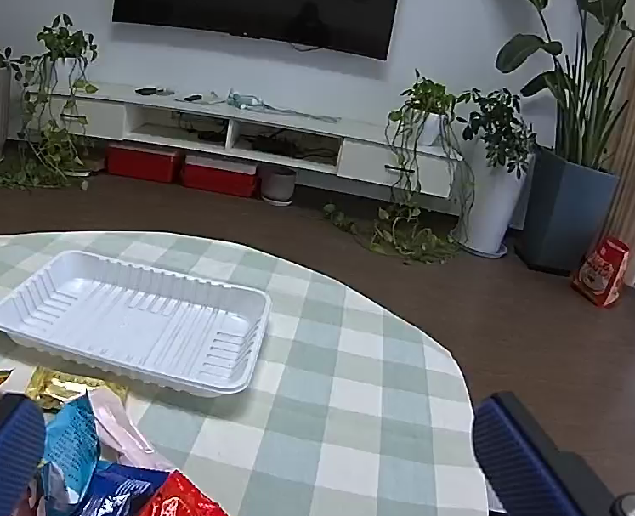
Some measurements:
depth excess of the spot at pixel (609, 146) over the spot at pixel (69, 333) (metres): 2.10
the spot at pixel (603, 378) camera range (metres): 1.82
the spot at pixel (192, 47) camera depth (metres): 2.37
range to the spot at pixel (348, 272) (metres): 2.18
